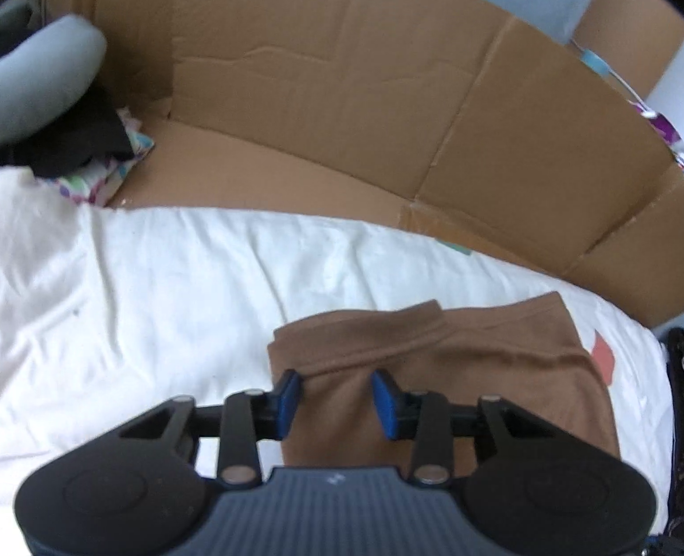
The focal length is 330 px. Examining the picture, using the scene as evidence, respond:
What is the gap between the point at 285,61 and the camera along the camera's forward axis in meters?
0.237

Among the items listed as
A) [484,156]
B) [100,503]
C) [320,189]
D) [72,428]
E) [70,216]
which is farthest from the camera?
[320,189]

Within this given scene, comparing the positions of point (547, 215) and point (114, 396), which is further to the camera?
point (547, 215)

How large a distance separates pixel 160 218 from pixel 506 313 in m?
0.262

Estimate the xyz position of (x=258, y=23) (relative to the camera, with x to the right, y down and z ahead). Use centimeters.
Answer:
(-6.9, -22.0, 21.1)

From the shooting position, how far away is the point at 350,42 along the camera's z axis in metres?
0.210

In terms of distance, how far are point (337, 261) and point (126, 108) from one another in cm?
34.2

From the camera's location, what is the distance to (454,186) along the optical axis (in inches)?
11.24

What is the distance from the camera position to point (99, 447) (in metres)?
0.053

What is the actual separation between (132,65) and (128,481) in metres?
0.404

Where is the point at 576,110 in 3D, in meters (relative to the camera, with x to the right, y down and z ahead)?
(0.184, -0.135, 0.183)

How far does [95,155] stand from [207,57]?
0.479 feet

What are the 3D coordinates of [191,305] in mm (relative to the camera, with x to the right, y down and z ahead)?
(-88, 15, 177)

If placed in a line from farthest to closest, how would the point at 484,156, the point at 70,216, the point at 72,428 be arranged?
1. the point at 484,156
2. the point at 70,216
3. the point at 72,428

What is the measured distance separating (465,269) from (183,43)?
34.8 centimetres

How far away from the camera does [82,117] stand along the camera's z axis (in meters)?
0.195

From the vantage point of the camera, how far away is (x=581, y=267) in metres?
0.292

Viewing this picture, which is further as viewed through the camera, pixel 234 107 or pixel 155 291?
pixel 234 107

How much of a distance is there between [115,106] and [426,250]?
40.6cm

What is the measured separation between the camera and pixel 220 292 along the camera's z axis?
186 mm

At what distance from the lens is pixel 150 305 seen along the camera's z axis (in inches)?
6.67

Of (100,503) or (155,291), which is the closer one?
(100,503)

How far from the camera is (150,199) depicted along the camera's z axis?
242 millimetres
